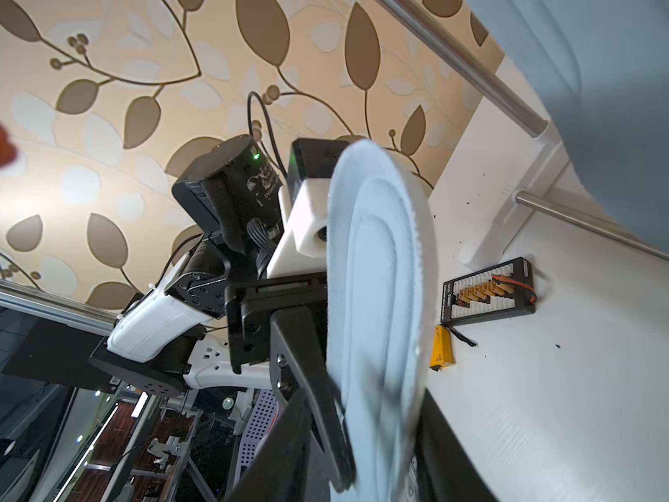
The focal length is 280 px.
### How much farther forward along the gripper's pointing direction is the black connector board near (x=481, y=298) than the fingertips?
The black connector board near (x=481, y=298): 10.4 inches.

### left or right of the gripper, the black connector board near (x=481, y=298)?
Right, judging by the image.

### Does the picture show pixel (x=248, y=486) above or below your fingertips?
In the picture, pixel (x=248, y=486) is below the fingertips.

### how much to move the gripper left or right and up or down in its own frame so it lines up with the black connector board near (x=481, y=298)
Shift 6.8 inches to the right and 6.0 inches down.

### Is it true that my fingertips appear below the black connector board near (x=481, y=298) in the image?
Yes.

